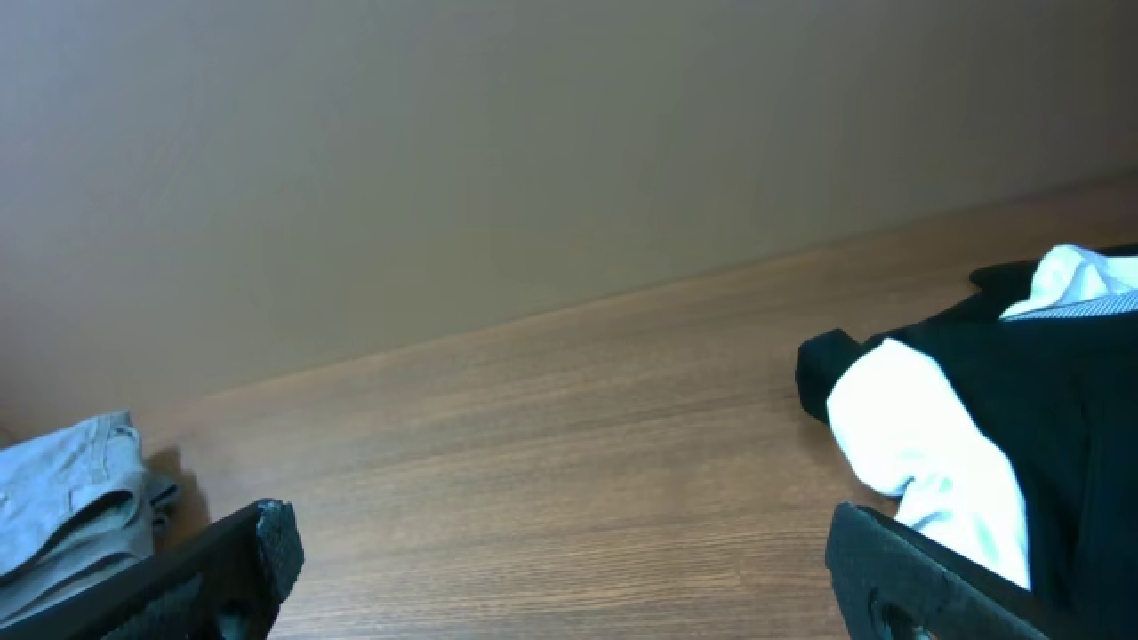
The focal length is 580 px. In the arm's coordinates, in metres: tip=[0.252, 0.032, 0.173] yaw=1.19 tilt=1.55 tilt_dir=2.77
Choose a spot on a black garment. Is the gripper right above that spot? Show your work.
Black garment: pixel (1041, 374)
Going straight down, the gripper lands: below the picture
Offset right in the picture ≈ 0.218 m
Offset up in the picture ≈ 0.198 m
Picture right, in the arm's axes = (cos(yaw), sin(yaw)) = (cos(1.19), sin(1.19)) = (0.372, 0.928)
Picture up, in the arm's axes = (-sin(yaw), cos(yaw)) = (-0.928, 0.372)
Move = offset right · picture right + offset up · picture up = 0.218 · (0.372, 0.928) + 0.198 · (-0.928, 0.372) = (-0.103, 0.276) m
New position = tip + move = (0.252, 0.032) + (-0.103, 0.276) = (0.149, 0.308) m
Length of the move = √((-0.103)² + 0.276²) = 0.295 m
Lined up (within 0.02 m)? 0.295 ≥ 0.02, so no
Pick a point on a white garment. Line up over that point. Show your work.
White garment: pixel (921, 456)
Going straight down, the gripper lands: below the picture
Offset right in the picture ≈ 0.131 m
Offset up in the picture ≈ 0.150 m
Picture right, in the arm's axes = (cos(yaw), sin(yaw)) = (cos(1.19), sin(1.19)) = (0.372, 0.928)
Picture up, in the arm's axes = (-sin(yaw), cos(yaw)) = (-0.928, 0.372)
Move = offset right · picture right + offset up · picture up = 0.131 · (0.372, 0.928) + 0.150 · (-0.928, 0.372) = (-0.090, 0.177) m
New position = tip + move = (0.252, 0.032) + (-0.090, 0.177) = (0.162, 0.209) m
Length of the move = √((-0.090)² + 0.177²) = 0.199 m
Lined up before the move (within 0.02 m)? 0.199 ≥ 0.02, so no
